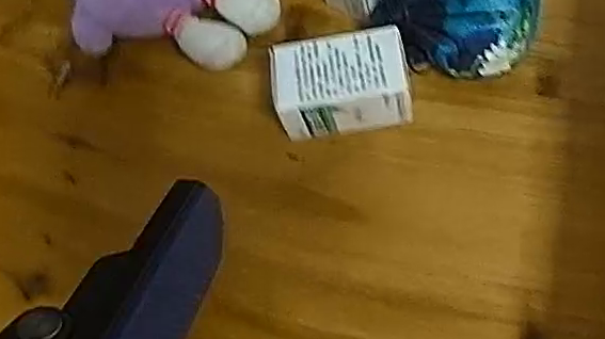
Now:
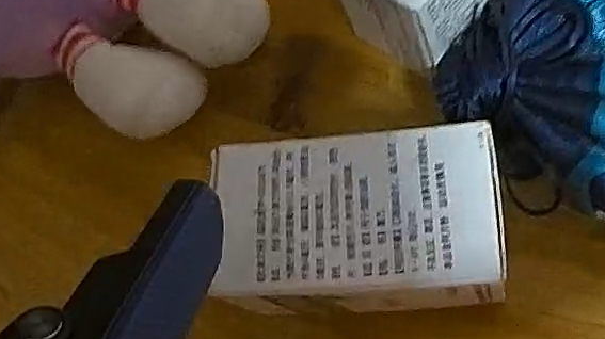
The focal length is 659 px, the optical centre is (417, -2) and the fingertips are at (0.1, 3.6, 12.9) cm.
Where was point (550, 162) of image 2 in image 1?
[425, 46]
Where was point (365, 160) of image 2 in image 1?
[343, 46]
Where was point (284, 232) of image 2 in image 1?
[309, 78]
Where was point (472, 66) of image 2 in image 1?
[387, 8]
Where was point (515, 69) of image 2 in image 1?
[407, 7]
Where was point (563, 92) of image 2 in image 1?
[430, 14]
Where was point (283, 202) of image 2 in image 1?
[308, 66]
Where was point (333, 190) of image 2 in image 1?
[330, 59]
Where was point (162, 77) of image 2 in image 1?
[229, 36]
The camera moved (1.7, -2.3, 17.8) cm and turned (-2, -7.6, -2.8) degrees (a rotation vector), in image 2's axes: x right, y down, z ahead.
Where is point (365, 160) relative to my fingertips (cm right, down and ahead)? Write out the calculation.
Match in image 1: (343, 46)
Lens distortion: small
Corrected for the turn = (343, 46) rotated by (2, 7.6, 2.8) degrees = (429, 21)
Shift in y = 21 - 160 = -139 px
Pixels from centre = 21 - (-2) = 23 px
Depth = (focal length * move down - pixels from centre * move ahead) / shift = (659 * (-2.3) - 23 * 17.8) / (-139) = (-1515.7 - 409.4) / (-139) = -1925.1 / (-139) = 13.8 cm
Right of the camera = (x - centre x) * depth / focal length = (365 - 417) * 13.8 / 659 = -1.1 cm
Down from the camera = (y - centre y) * depth / focal length = (160 - (-2)) * 13.8 / 659 = 3.4 cm
Offset = (right, down, depth) - fingertips = (-1.1, 3.4, 13.8) - (0.1, 3.6, 12.9) = (-1.2, -0.2, 0.9) cm
If I closed now, would that point be between the fingertips? maybe
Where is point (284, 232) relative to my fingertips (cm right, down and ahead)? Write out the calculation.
Match in image 1: (309, 78)
Lens distortion: large, but it has little effect on this depth
Corrected for the turn = (309, 78) rotated by (2, 7.6, 2.8) degrees = (394, 51)
Shift in y = 51 - 232 = -181 px
Pixels from centre = 51 - (-2) = 53 px
Depth = (focal length * move down - pixels from centre * move ahead) / shift = (659 * (-2.3) - 53 * 17.8) / (-181) = (-1515.7 - 943.4) / (-181) = -2459.1 / (-181) = 13.6 cm
Right of the camera ≈ -2.9 cm
Down from the camera ≈ 5.1 cm
Offset = (right, down, depth) - fingertips = (-2.9, 5.1, 13.6) - (0.1, 3.6, 12.9) = (-3.0, 1.5, 0.7) cm
If I closed now, would that point be between the fingertips? maybe
